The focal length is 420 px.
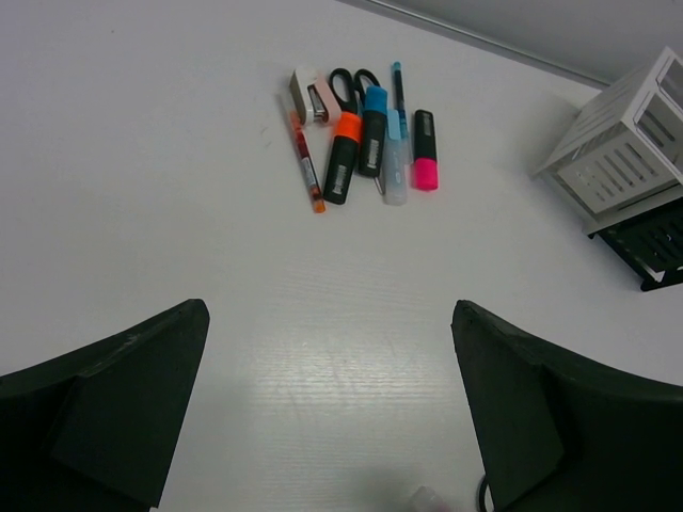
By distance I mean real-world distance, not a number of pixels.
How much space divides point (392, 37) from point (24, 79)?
40.3cm

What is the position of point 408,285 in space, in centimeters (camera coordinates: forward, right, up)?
(42.5, 6.5, -2.4)

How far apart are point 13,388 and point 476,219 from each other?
0.469 meters

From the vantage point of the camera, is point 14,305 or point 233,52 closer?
point 14,305

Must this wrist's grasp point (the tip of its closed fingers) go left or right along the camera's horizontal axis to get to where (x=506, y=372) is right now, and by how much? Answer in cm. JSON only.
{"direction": "right", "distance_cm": 4.5}

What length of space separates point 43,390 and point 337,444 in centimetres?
31.6

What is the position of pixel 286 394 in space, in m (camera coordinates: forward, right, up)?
(0.351, -0.049, -0.112)

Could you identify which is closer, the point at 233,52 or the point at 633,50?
the point at 233,52

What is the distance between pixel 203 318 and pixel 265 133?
315 mm

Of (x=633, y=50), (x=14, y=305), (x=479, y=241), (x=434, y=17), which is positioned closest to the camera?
(x=14, y=305)

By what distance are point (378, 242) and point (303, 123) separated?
145mm

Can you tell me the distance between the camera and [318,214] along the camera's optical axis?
0.415 meters

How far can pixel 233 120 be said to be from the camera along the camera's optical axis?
41.6 cm

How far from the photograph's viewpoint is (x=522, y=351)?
0.306ft

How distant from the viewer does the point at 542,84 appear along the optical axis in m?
0.612

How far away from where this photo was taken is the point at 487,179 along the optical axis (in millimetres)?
510

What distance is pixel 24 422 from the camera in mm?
65

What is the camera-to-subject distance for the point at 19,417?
6.4 cm

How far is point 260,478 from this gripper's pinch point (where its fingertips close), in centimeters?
24.0

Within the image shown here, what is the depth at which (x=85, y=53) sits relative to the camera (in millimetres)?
385

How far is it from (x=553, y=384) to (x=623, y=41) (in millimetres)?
797

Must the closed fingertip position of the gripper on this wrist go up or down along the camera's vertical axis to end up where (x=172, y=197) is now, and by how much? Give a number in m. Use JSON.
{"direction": "up", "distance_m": 0.073}

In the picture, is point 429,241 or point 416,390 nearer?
point 416,390

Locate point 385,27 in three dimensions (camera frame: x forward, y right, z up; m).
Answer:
(0.534, 0.054, 0.303)

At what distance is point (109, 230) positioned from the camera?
0.343 m

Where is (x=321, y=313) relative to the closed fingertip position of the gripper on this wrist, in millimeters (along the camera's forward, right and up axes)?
(235, -15, -31)

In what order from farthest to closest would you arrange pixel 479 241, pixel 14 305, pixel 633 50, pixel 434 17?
pixel 633 50, pixel 434 17, pixel 479 241, pixel 14 305
